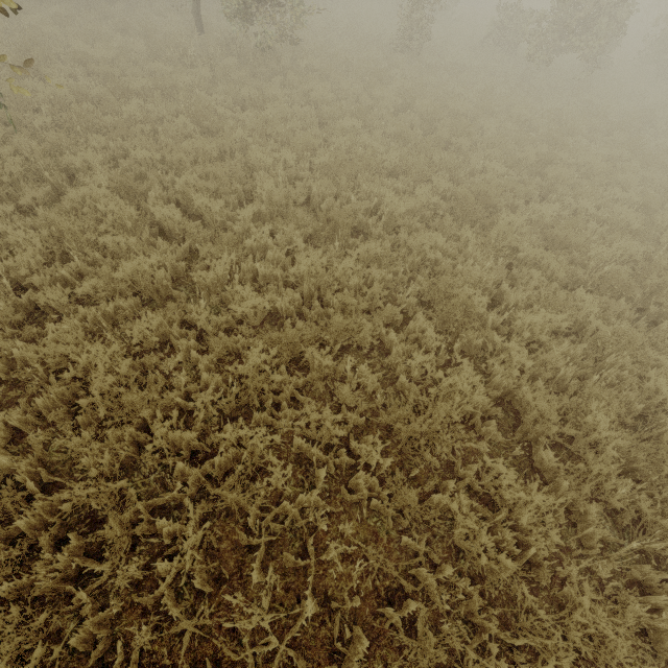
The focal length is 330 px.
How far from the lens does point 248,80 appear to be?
9.87 meters

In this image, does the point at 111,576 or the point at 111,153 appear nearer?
the point at 111,576

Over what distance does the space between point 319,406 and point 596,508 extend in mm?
3099

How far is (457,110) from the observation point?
34.4 ft

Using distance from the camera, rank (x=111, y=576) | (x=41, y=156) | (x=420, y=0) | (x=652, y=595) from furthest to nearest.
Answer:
(x=420, y=0) → (x=41, y=156) → (x=652, y=595) → (x=111, y=576)

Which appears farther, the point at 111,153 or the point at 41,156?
the point at 111,153

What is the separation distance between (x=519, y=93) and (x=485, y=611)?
15997 millimetres

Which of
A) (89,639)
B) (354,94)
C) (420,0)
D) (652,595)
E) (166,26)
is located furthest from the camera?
(420,0)

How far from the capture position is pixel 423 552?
3.07m

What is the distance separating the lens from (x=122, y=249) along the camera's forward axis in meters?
5.08

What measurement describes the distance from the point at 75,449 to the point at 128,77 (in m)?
10.0

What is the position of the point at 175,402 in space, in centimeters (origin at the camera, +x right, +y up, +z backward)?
(-176, -76, -371)

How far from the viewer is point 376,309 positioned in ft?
17.3

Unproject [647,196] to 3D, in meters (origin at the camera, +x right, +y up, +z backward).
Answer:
(7.73, 3.38, -8.23)

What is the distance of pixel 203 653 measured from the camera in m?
2.67

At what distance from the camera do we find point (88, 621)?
8.21 ft

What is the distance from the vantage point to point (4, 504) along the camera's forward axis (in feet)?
10.3

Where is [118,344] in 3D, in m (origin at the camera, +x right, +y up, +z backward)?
(-2.62, -0.13, -4.06)

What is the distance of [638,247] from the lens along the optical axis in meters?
6.32

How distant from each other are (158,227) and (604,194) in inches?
395

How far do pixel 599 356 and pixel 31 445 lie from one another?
23.3 feet

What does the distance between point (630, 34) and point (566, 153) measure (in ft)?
108

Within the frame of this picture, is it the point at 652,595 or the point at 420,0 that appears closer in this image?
the point at 652,595
